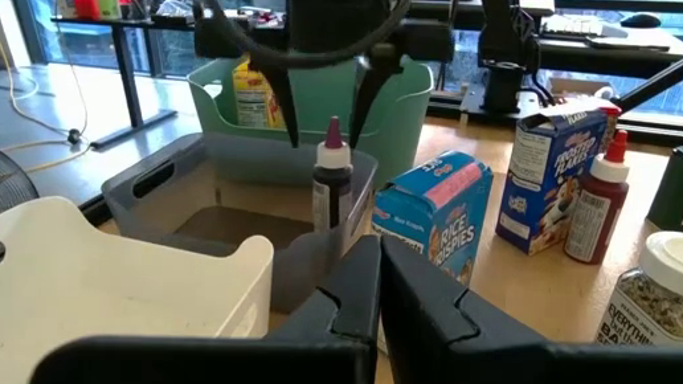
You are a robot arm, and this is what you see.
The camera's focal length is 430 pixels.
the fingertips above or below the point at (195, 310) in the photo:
Above
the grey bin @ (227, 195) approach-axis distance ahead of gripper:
32.6 cm
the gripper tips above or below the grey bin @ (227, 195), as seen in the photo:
Below
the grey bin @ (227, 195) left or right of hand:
Left
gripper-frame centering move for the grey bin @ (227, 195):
12.8 cm to the left, 11.7 cm down
